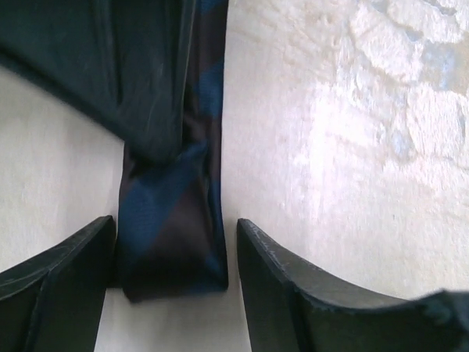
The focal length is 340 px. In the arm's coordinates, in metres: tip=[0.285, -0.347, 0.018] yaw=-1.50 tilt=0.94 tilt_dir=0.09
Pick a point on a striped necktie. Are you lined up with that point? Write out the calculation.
Striped necktie: at (171, 264)
Where the gripper would land if it went straight down: (174, 225)
Offset right in the picture ~ 0.000 m
Offset up in the picture ~ -0.014 m
Picture right, in the arm's axes = (cos(yaw), sin(yaw)) = (cos(-1.50), sin(-1.50)) = (0.071, -0.997)
Picture up, in the arm's axes = (-sin(yaw), cos(yaw)) = (0.997, 0.071)
Move = offset right * picture right + offset up * picture up = 0.000 * (0.071, -0.997) + (-0.014) * (0.997, 0.071) = (-0.014, -0.001) m
Target = tip + move = (0.285, -0.347) + (-0.014, -0.001) = (0.271, -0.348) m
Distance to move = sqrt((-0.014)**2 + (-0.001)**2) = 0.014 m
Lined up (within 0.02 m)? 0.014 < 0.02, so yes
